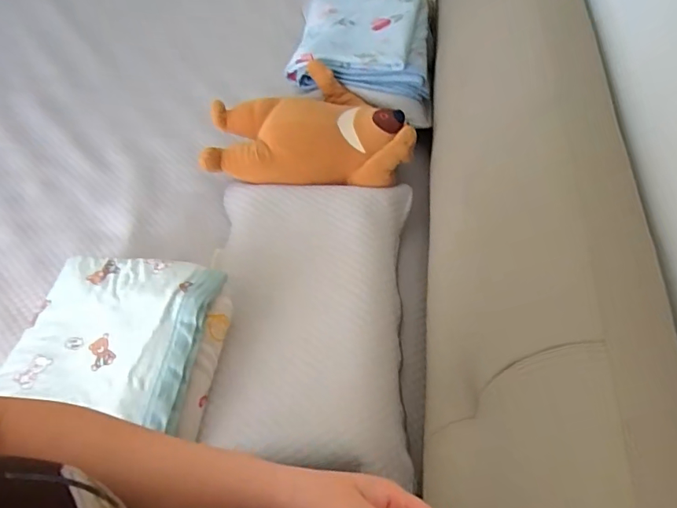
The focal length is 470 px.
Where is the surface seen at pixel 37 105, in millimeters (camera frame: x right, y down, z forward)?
(-902, -444, 1450)

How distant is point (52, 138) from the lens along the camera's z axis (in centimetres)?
138.0

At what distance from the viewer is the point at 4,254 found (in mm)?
1132

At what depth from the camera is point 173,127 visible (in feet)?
4.190

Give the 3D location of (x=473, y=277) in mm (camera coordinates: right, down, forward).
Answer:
(292, 50, 1010)

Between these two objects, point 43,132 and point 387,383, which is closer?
point 387,383

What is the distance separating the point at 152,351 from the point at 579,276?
87.5 centimetres

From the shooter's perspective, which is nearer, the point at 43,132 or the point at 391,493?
the point at 391,493

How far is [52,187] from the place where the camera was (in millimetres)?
1272

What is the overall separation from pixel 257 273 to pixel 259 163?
296mm

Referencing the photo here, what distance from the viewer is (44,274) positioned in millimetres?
1095

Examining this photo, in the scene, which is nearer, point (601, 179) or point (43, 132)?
point (601, 179)

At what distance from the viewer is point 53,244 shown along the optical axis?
1.141 m

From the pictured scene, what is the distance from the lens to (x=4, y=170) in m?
1.296

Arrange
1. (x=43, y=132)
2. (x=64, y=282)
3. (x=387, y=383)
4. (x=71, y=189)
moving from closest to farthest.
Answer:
(x=387, y=383)
(x=64, y=282)
(x=71, y=189)
(x=43, y=132)

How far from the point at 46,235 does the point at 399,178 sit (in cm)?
85.1

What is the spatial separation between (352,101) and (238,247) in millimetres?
448

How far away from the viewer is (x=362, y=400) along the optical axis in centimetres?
78.5

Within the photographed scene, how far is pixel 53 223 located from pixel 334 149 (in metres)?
0.718

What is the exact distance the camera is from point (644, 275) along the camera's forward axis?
0.980 meters

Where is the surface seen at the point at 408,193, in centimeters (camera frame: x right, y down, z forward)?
(15.2, -13.0, 101.7)

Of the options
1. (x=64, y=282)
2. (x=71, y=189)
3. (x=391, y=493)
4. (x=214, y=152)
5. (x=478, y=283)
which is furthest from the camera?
(x=71, y=189)

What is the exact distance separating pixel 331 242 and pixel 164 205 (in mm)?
480
